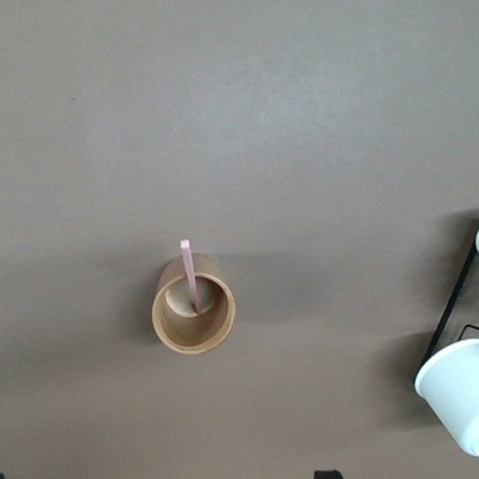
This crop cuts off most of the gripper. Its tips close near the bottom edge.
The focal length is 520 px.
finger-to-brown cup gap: 0.397 m
